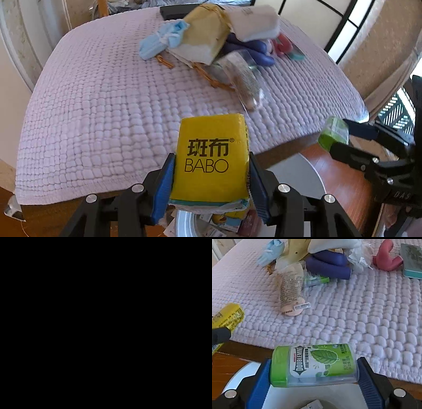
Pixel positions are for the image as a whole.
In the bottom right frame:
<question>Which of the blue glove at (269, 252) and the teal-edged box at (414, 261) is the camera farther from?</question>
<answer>the blue glove</answer>
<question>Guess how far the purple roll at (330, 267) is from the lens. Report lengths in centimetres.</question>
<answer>23.7 centimetres</answer>
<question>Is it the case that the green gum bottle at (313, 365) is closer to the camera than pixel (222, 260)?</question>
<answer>yes</answer>
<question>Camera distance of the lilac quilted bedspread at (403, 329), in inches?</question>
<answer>7.3 inches</answer>
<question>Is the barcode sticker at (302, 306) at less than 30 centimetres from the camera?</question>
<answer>yes</answer>
